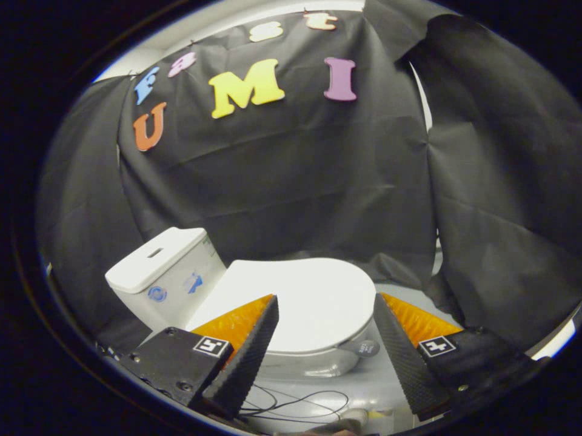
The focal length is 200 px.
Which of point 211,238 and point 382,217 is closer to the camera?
point 382,217

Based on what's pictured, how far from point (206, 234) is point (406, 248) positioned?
3.055 feet

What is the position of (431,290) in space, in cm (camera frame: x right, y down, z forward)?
(65.4, 40.9, 69.5)

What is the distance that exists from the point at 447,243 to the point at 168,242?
0.982 m

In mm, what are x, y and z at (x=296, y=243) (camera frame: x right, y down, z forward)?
(32, 175, 1155)

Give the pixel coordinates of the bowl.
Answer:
[312,363]

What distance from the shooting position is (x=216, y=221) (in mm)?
1129

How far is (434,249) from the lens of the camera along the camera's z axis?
741 millimetres

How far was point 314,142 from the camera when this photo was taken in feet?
2.894

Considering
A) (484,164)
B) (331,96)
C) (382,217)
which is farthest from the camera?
(382,217)

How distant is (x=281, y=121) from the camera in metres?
0.847

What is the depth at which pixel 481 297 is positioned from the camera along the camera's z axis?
31.2cm

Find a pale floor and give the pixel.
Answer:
(370, 387)

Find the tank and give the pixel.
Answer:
[163,275]

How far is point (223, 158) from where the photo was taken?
960 millimetres

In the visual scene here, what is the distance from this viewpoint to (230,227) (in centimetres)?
114.0

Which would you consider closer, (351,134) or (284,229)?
(351,134)

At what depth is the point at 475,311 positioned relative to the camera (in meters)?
0.324

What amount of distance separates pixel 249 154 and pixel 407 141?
75.8 cm

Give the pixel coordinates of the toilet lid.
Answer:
(305,303)

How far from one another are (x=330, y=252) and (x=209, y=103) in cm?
123.7
